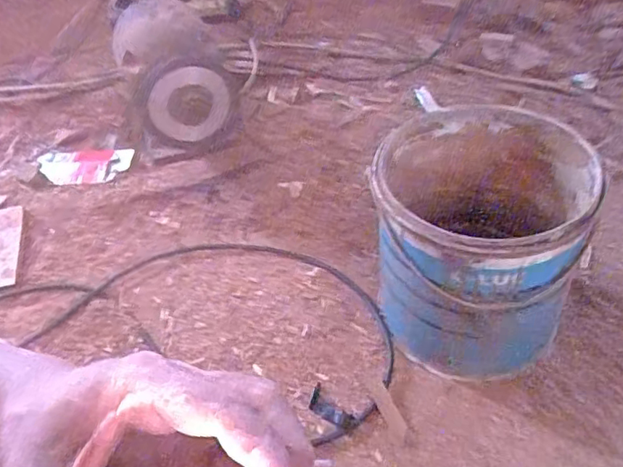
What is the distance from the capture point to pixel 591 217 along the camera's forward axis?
41.6 centimetres

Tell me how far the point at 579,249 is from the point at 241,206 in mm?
446

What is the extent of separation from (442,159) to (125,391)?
1.425 ft

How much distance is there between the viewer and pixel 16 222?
0.73m

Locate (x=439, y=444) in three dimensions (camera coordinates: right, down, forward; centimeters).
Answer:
(11.2, 18.5, 49.8)

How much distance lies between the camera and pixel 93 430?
0.726ft

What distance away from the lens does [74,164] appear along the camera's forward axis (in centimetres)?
83.4

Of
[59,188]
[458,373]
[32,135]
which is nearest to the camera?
[458,373]

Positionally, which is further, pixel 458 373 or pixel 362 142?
pixel 362 142

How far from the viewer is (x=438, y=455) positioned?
49.3cm

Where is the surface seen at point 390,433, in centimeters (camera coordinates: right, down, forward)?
(7.1, 17.8, 50.9)

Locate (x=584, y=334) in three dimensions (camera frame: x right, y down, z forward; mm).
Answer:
(272, 100, 566)

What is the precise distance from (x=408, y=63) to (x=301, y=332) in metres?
0.63

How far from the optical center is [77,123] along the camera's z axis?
2.943 feet

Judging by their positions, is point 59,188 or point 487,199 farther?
point 59,188

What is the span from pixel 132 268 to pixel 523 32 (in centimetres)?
85.3

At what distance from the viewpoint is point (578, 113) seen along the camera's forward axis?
3.012 feet

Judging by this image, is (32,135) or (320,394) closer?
(320,394)

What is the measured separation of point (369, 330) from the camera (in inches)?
23.27

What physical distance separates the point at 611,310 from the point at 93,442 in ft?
1.78

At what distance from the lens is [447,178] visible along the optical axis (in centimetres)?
59.2

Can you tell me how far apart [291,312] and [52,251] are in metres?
0.32

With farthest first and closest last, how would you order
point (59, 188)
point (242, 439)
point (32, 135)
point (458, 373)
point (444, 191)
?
point (32, 135), point (59, 188), point (444, 191), point (458, 373), point (242, 439)
